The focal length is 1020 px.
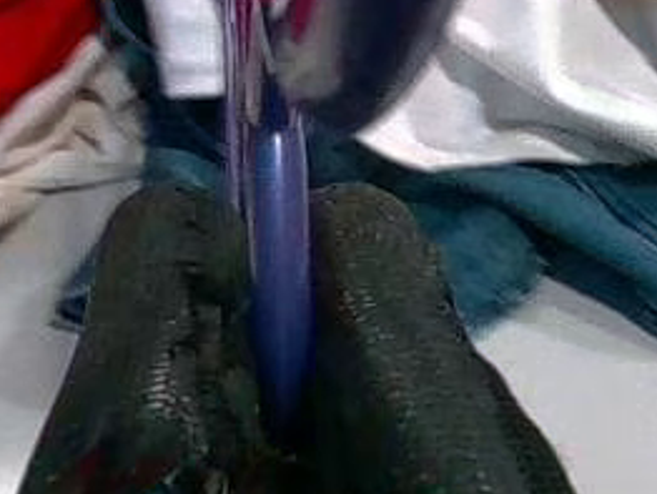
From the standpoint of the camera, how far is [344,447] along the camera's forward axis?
66 mm

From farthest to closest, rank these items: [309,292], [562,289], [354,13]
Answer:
[562,289] → [309,292] → [354,13]

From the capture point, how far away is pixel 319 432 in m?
0.069

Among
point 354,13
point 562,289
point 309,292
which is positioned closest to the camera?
point 354,13

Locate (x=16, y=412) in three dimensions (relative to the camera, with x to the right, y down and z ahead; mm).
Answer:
(-80, 43, 257)

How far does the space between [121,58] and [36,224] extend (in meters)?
0.069

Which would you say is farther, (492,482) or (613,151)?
(613,151)

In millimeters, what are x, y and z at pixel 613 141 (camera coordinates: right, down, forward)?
(95, -36, 351)

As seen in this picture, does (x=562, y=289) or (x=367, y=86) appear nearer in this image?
(x=367, y=86)

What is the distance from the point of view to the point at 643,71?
35.8cm

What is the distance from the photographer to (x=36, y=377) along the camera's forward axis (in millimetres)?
268

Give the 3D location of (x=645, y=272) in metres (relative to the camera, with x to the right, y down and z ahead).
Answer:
(0.090, 0.006, 0.304)

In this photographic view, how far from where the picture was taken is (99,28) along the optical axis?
13.58 inches

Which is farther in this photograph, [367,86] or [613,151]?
[613,151]

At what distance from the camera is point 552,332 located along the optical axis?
0.306 m

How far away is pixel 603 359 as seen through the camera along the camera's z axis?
300mm

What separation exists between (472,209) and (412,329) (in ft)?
0.829

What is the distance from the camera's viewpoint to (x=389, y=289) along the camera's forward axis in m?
0.074

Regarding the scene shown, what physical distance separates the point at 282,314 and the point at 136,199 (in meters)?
0.016

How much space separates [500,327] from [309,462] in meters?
0.241

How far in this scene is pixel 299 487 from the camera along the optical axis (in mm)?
71

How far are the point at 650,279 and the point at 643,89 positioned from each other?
8.3cm

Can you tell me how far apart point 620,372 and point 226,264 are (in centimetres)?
23.9
